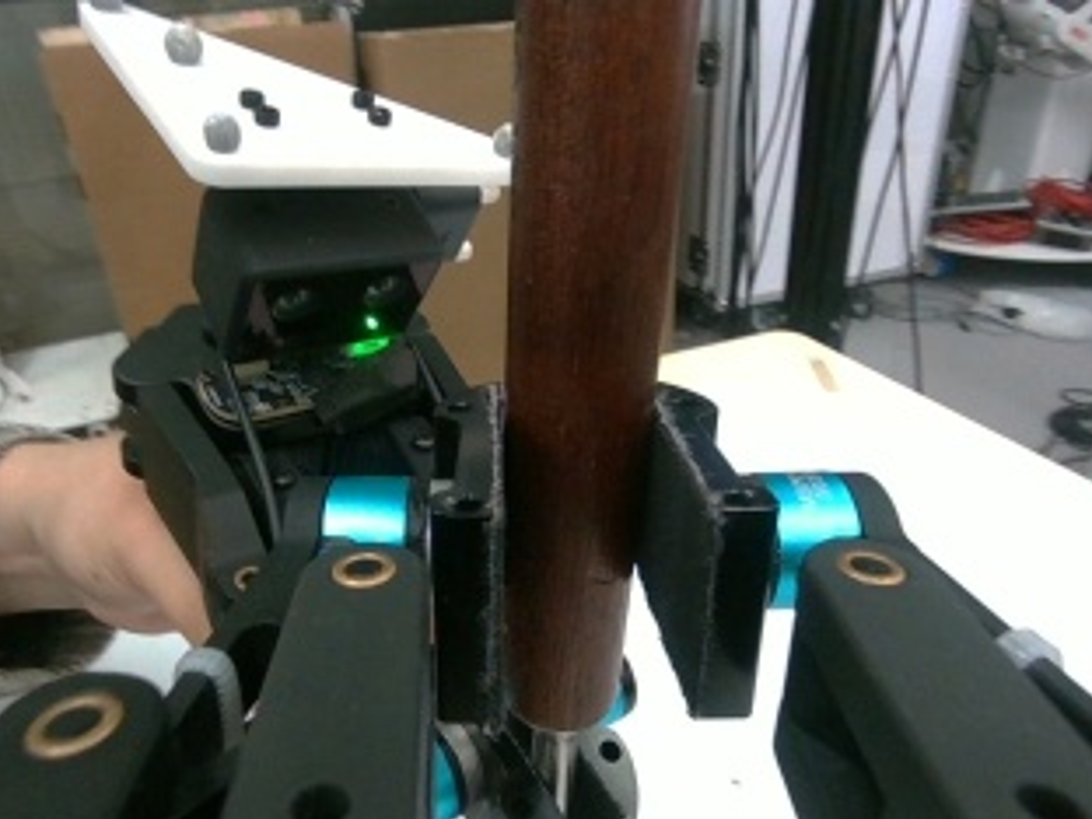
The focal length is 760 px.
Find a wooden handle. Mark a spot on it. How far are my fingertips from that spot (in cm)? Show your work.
Where the fingertips would meet: at (551, 462), depth ≈ 11.2 cm
Wooden handle: at (607, 54), depth ≈ 7.2 cm
Forward = object depth - fingertip depth = 7.2 - 11.2 = -4.0 cm
Right of the fingertips ≈ 0.2 cm
Down from the fingertips ≈ -4.1 cm
Total distance = sqrt(forward^2 + right^2 + down^2) = sqrt((-4.0)^2 + 0.2^2 + (-4.1)^2) = 5.7 cm
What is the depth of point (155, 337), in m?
0.159
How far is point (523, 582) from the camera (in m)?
0.097
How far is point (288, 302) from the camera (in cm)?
13.8
